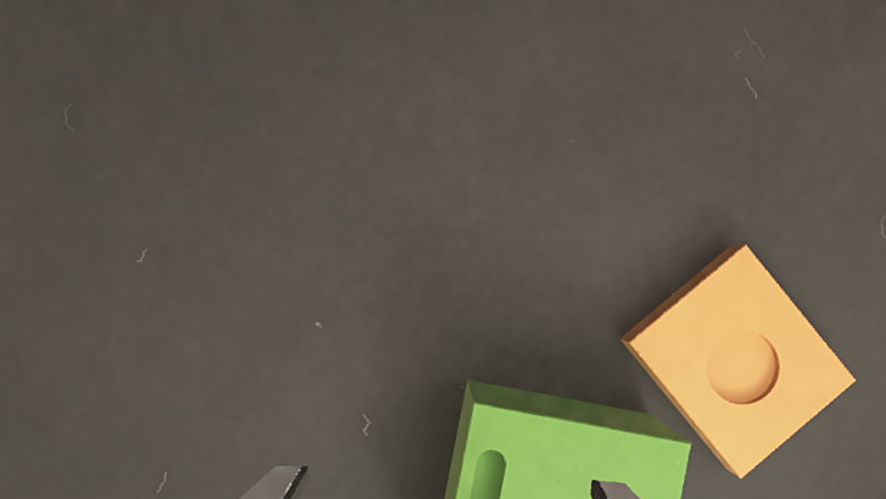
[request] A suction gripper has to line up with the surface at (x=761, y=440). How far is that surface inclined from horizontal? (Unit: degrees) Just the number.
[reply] 0
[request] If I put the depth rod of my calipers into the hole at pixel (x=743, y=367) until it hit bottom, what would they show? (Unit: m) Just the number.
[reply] 0.003
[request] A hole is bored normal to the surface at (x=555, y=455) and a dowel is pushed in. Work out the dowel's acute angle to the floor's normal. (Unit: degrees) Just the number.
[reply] 0
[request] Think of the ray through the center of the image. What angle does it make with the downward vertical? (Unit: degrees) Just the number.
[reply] 3
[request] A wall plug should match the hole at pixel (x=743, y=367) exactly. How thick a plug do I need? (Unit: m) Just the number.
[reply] 0.033
